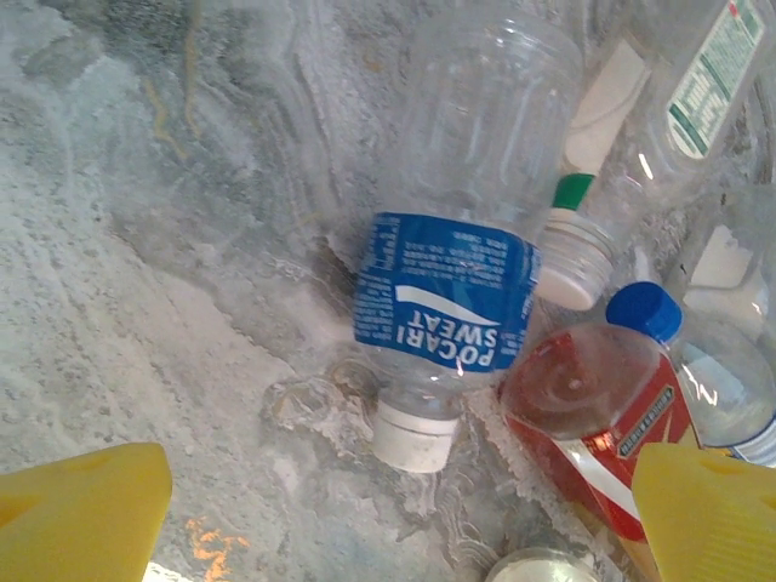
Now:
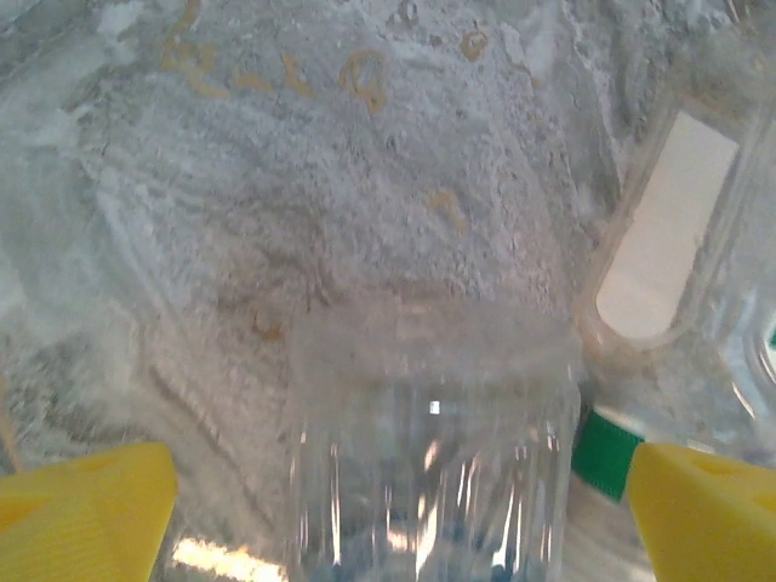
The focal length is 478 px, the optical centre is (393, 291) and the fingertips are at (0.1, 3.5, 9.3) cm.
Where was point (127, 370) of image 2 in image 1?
[279, 49]
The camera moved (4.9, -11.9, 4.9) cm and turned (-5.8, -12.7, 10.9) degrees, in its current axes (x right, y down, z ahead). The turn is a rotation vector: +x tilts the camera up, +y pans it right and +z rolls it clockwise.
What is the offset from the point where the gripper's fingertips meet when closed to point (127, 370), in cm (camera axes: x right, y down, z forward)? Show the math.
Match in image 1: (279, 49)
Lens distortion: small
Corrected for the turn = (279, 49) rotated by (5.8, 12.7, -10.9) degrees = (335, 13)
Shift in y = 13 - 370 = -357 px
Pixels from centre = 13 - 291 = -278 px
Depth = (focal length · move down - pixels from centre · move ahead) / shift = (478 · (-11.9) - (-278) · 4.9) / (-357) = (-5688.2 - (-1362.2)) / (-357) = -4326 / (-357) = 12.1 cm
Right of the camera = (x - centre x) · depth / focal length = (127 - 393) · 12.1 / 478 = -6.7 cm
Down from the camera = (y - centre y) · depth / focal length = (370 - 291) · 12.1 / 478 = 2.0 cm
From the fingertips = (right, down, depth) - fingertips = (-6.7, 2.0, 12.1) - (0.1, 3.5, 9.3) = (-6.8, -1.5, 2.8) cm
Between the fingers? no
